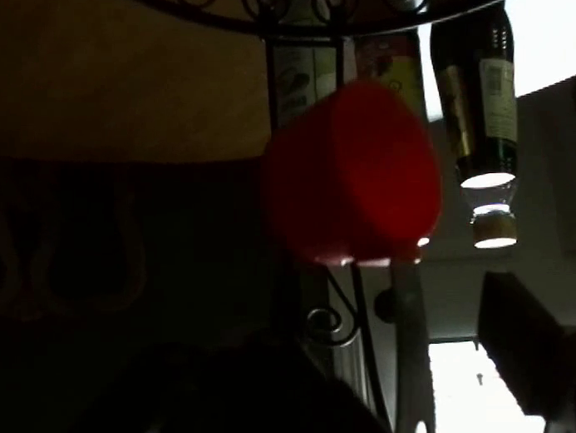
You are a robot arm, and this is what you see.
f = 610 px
Q1. Is point (306,89) nearer the camera than point (443,350), or is it the reverse?
A1. point (306,89)

Q2. Is point (140,325) nearer the camera than point (505,87), or is it the reverse?
A2. point (505,87)

Q3. Is point (116,138) nearer the camera than point (465,291), or is it the reverse?
A3. point (116,138)

Q4. How far is point (116,138) located from point (505,87)? No need to be exact. Write numbers in words.
A4. forty-nine centimetres

Q5. Tell me the distance between point (465,291) and point (443,350). No need to be exact. Write numbers in words.
A5. thirteen centimetres

Q6. How far into the scene is point (573,197), counting from the camera? No need to be exact. Write numbers in words.
A6. one hundred eighteen centimetres

Q7. Estimate the real-world distance between point (573,197) and point (140,325). No need to be exact. Write numbers in words.
A7. eighty-eight centimetres

